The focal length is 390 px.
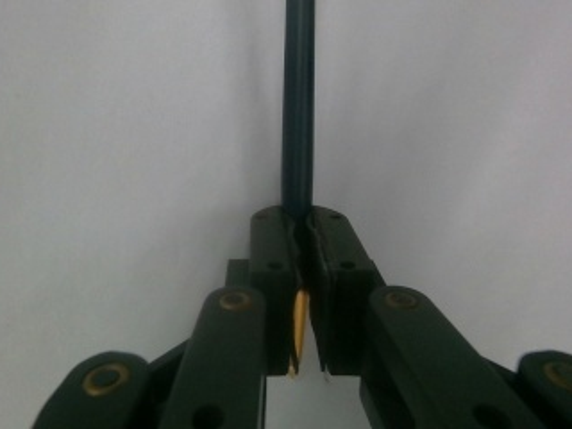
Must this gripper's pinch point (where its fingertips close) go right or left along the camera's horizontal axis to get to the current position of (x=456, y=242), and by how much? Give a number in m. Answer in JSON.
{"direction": "right", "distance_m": 0.051}

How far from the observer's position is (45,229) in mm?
101

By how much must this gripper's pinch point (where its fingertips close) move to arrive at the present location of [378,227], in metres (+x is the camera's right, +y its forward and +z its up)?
(0.026, 0.005, 0.004)

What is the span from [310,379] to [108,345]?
0.060m

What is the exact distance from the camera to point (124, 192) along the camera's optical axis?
104 mm

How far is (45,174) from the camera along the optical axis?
10.0cm

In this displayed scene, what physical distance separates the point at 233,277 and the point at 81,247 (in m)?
0.050

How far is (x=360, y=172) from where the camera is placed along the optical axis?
117 mm

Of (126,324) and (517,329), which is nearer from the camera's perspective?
(126,324)

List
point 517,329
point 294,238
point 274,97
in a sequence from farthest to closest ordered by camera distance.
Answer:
point 517,329 > point 274,97 > point 294,238

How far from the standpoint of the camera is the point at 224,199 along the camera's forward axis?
109mm

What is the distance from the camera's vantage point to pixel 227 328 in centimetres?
6.3

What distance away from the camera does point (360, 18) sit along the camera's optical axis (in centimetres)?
11.3

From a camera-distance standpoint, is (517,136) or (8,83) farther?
(517,136)

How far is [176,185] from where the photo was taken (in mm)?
107

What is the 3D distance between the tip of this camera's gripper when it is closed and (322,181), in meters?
0.020

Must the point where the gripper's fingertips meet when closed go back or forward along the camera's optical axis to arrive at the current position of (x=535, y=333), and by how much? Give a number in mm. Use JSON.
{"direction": "forward", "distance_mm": 19}

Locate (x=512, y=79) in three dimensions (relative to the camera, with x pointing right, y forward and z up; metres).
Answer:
(0.070, 0.124, 0.042)

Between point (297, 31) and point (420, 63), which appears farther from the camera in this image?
point (420, 63)

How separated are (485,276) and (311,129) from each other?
77mm

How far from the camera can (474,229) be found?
0.412 ft

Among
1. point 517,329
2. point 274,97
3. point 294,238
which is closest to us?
point 294,238

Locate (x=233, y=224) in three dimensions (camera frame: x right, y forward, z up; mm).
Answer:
(-15, 110, -3)

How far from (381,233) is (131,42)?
0.089 metres

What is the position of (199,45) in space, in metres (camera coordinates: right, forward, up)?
(-0.024, 0.105, 0.047)

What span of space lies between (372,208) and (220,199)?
45 millimetres

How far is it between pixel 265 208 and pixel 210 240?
1.8cm
